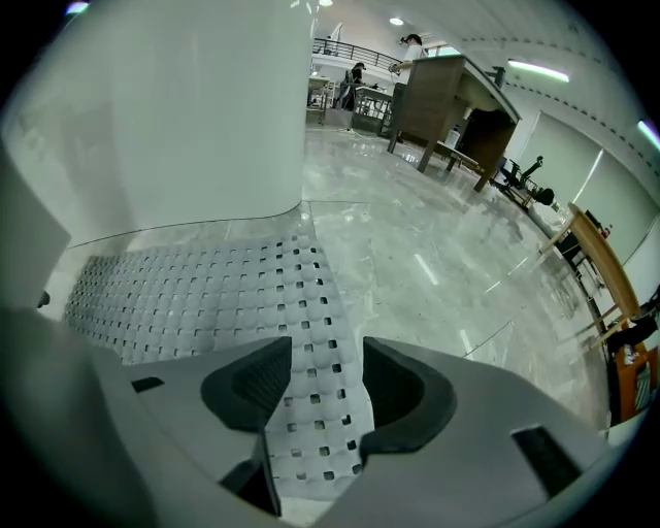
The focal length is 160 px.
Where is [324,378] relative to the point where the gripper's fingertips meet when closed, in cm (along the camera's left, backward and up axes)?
(-0.4, -3.8, -7.6)

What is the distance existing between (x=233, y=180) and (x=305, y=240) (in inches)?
6.85

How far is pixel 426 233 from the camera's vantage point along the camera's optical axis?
35.2 centimetres

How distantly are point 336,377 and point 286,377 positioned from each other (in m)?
0.075

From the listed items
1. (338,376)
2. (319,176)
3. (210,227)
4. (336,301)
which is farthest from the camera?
(319,176)

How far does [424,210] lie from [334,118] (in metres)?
3.257

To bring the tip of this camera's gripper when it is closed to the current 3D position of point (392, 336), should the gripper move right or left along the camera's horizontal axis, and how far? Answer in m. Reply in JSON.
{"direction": "right", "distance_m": 0.093}

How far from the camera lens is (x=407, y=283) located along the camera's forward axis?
9.63 inches

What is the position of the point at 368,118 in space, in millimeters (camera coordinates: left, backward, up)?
(-759, -2205, 2592)

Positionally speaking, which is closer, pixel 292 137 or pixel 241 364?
pixel 241 364

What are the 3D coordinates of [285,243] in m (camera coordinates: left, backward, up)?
(0.073, -0.264, 0.028)

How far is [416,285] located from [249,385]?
266 mm

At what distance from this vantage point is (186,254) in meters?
0.222

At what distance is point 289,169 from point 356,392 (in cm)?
35.6

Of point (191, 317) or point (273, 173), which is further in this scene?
point (273, 173)

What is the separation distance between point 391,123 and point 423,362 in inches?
129.89

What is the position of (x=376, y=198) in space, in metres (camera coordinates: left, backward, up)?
(-0.148, -0.433, 0.183)

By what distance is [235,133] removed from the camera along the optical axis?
0.182m

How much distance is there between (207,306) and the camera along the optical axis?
0.571 feet

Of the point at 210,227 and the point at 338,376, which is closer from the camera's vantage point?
the point at 338,376

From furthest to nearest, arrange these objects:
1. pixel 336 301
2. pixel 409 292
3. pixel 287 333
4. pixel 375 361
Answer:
pixel 409 292
pixel 336 301
pixel 287 333
pixel 375 361

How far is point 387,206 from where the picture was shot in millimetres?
409

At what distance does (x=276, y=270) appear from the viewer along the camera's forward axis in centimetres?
22.7

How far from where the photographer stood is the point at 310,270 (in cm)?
23.4

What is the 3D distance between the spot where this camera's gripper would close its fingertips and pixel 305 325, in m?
0.083

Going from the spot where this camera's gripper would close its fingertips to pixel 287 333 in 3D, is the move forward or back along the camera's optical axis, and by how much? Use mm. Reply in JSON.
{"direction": "forward", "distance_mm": 64}

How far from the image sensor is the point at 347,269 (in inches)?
9.77
